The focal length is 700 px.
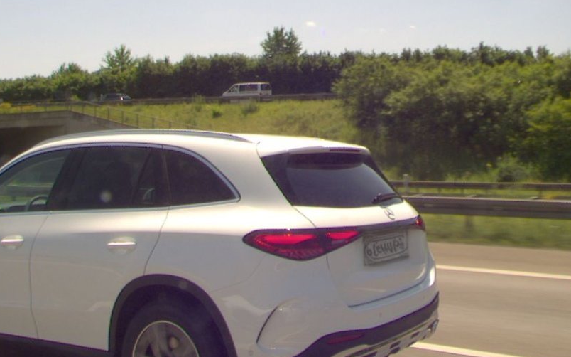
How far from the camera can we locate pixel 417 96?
38730mm

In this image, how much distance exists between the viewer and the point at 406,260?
306cm

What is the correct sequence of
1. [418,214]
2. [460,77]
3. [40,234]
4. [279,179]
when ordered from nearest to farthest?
[418,214], [279,179], [40,234], [460,77]

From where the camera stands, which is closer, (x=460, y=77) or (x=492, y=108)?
(x=492, y=108)

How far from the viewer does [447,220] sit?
10.3ft

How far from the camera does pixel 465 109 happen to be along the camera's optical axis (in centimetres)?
3790

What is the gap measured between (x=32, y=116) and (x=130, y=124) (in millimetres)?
14279

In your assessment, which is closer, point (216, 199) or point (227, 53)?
point (216, 199)

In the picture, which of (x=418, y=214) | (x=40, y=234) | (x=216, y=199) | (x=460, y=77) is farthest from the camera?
(x=460, y=77)

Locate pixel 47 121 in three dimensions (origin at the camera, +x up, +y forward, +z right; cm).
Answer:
(508, 6509, -2173)

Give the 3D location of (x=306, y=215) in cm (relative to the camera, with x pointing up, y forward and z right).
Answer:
(-17, 339, 11)

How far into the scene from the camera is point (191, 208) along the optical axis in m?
3.86

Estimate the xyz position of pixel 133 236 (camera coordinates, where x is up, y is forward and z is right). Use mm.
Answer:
(-312, 3993, -851)

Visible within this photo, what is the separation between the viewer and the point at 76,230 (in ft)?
13.9

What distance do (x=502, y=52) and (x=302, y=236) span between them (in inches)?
2300

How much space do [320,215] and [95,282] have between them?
1.49 meters

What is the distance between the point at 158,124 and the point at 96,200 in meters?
51.6

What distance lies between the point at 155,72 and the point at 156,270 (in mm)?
76897

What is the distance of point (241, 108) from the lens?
5329cm

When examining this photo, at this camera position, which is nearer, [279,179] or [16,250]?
[279,179]

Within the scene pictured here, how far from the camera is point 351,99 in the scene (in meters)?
42.3

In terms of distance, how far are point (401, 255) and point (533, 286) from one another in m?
5.75

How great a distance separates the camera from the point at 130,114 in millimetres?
58661
